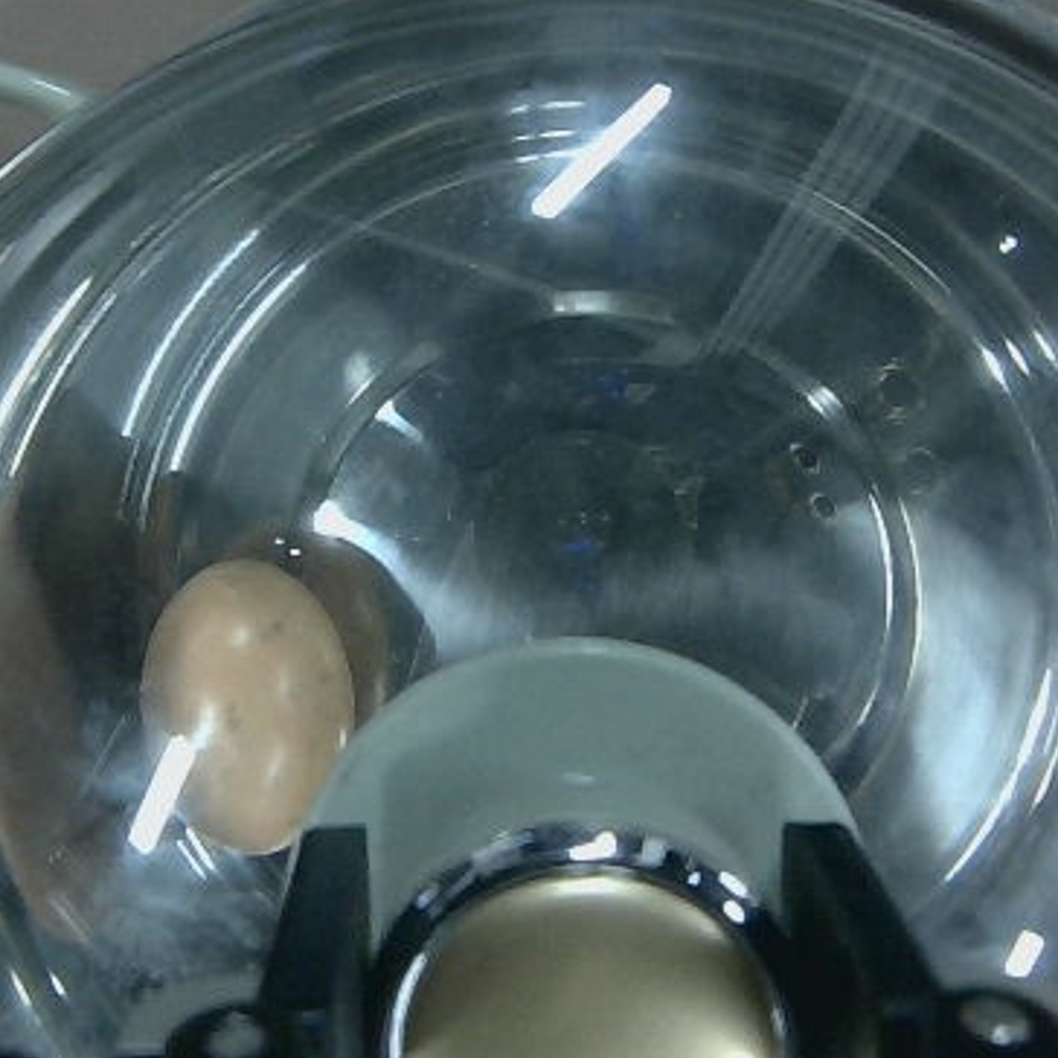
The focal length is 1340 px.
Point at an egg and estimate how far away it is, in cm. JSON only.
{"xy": [248, 681], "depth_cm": 25.4}
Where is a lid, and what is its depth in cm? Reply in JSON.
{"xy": [728, 300], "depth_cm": 26.8}
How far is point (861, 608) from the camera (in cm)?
28.2
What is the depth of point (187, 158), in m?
0.208
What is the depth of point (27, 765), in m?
0.232
